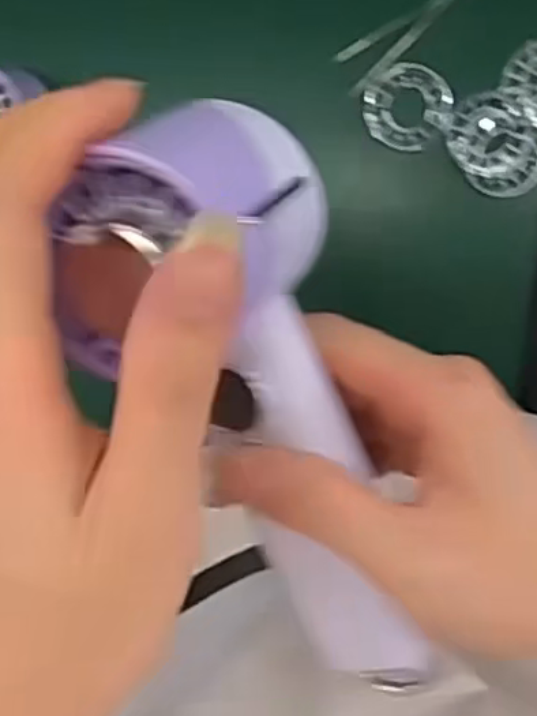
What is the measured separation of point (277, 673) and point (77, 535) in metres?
0.17

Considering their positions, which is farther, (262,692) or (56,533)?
(262,692)

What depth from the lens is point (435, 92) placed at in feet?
1.83

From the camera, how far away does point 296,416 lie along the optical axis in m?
0.22

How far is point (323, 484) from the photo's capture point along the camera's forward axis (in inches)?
8.38

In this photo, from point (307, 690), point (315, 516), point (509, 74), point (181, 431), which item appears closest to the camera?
point (181, 431)

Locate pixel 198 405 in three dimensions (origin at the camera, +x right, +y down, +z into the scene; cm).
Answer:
(-1.4, 0.9, 16.2)

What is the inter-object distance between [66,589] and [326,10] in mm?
745

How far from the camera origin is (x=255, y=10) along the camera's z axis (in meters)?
0.80

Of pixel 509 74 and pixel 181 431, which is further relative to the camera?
pixel 509 74

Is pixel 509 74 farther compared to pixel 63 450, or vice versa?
pixel 509 74

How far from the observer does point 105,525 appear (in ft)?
0.54

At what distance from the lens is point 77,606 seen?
0.17 metres

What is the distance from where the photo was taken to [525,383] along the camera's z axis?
587 mm

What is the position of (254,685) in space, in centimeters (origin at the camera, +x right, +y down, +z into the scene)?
(-0.5, 11.8, 30.0)

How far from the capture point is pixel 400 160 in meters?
0.56

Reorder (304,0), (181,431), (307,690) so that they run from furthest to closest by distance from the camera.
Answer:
(304,0) → (307,690) → (181,431)

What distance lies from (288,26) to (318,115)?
95 millimetres

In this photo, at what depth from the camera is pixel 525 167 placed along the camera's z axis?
1.815 feet

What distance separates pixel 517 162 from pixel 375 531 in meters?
0.41

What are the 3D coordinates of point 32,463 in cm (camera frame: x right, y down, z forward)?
(-4.6, 2.0, 16.3)

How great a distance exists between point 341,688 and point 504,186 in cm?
38.6
